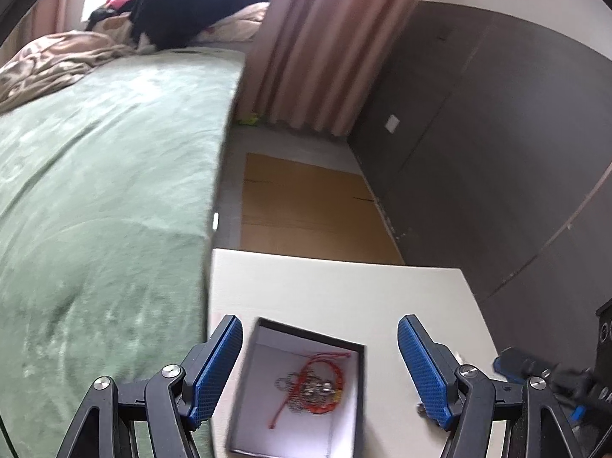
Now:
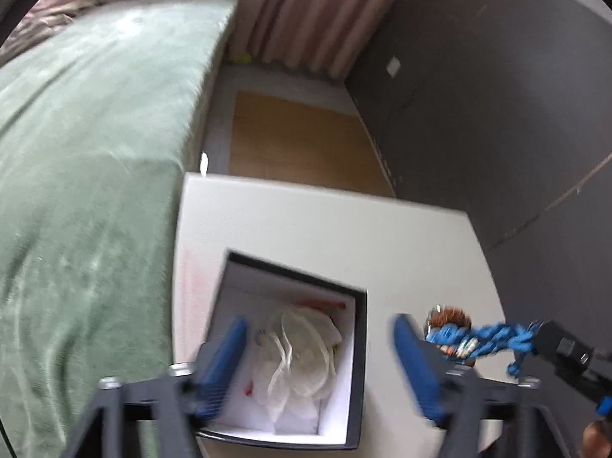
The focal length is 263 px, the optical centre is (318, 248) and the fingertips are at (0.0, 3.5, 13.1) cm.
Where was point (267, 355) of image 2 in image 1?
[287, 397]
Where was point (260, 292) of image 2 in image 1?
[281, 348]
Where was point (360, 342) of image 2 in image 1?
[362, 384]
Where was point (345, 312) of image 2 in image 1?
[349, 362]
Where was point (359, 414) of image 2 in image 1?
[362, 440]
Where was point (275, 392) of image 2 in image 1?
[293, 425]
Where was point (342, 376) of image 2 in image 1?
[348, 412]
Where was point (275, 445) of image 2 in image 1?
out of view
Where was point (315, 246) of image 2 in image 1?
[326, 310]
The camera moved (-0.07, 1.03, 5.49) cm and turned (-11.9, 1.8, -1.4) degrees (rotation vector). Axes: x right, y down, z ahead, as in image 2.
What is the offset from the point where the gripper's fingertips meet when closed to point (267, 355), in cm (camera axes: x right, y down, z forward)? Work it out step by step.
Same point in image 1: (287, 397)
Lens distortion: too large to triangulate
Depth ≈ 18.0 cm
Right of the camera ≈ -3.7 cm
Down from the camera ≈ 7.9 cm
From the fingertips = (right, down, depth) - fingertips = (-3.7, 7.9, 18.0) - (0.0, 3.5, 13.1) = (-3.7, 4.4, 4.9) cm
Would closing now pinch that exact spot? no
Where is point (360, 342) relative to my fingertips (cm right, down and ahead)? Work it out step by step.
Same point in image 1: (362, 384)
Lens distortion: too large to triangulate
Depth ≈ 17.1 cm
Right of the camera ≈ 2.9 cm
Down from the camera ≈ 6.5 cm
From the fingertips = (right, down, depth) - fingertips = (2.9, 6.5, 17.1) - (0.0, 3.5, 13.1) = (2.9, 3.0, 4.0) cm
Would closing now pinch that exact spot? no
